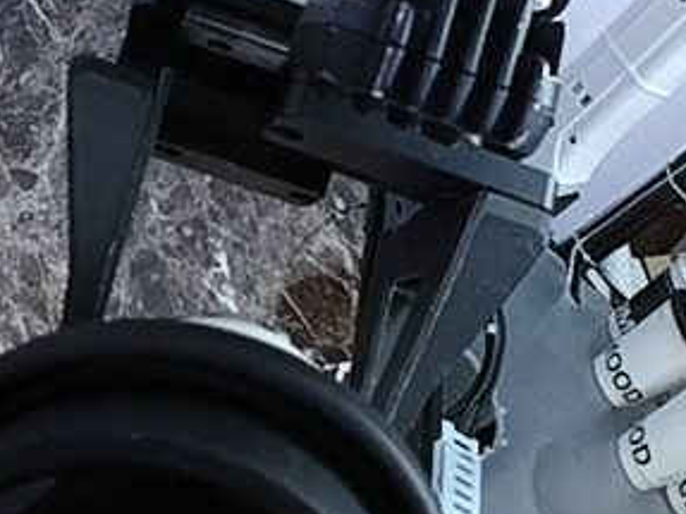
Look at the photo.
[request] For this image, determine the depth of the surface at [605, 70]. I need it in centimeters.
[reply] The surface at [605, 70] sits 48.1 cm from the camera.
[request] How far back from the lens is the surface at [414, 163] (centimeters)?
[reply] The surface at [414, 163] sits 18.3 cm from the camera.
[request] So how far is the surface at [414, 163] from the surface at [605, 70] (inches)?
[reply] The segment joining the surface at [414, 163] and the surface at [605, 70] has a length of 13.6 in.
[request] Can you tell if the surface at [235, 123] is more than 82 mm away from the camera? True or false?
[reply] true
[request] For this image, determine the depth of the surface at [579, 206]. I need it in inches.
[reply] Measured from the camera, the surface at [579, 206] is 33.8 in away.
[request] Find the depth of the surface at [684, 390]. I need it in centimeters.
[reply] The surface at [684, 390] appears at a camera distance of 72.4 cm.
